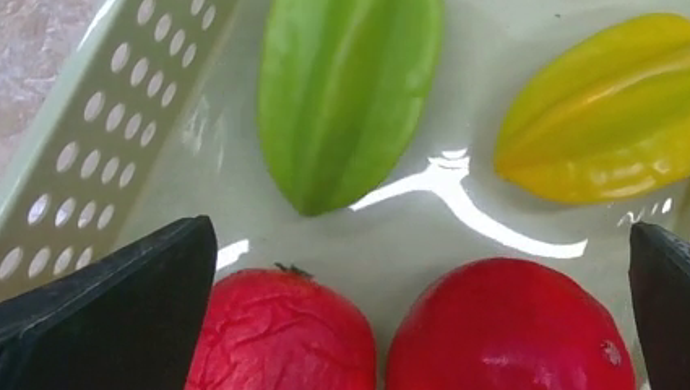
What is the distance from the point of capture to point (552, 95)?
22.8 cm

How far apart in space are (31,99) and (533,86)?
0.179 m

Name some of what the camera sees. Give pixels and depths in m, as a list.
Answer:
- wrinkled red fruit (275, 385): 0.202 m
- green ribbed starfruit (349, 60): 0.215 m
- yellow ribbed starfruit (624, 109): 0.216 m
- smooth red fruit (505, 379): 0.172 m

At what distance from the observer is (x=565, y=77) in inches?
8.98

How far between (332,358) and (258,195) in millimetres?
79

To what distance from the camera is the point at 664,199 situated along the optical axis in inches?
10.45

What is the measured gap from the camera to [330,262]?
0.265 metres

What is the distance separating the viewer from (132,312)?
0.119m

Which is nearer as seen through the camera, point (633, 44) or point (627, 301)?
point (633, 44)

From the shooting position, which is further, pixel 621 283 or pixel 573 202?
pixel 621 283

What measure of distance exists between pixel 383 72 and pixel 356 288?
8.4 centimetres

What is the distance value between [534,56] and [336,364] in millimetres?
142

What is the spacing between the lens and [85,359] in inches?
4.14

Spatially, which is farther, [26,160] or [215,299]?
[215,299]

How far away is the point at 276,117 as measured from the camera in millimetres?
223

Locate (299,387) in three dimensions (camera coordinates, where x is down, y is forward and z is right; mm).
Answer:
(52, 203, -11)

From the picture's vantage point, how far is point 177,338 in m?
0.138

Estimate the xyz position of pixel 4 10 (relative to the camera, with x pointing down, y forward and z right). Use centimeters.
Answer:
(-6.8, 27.0, -12.3)
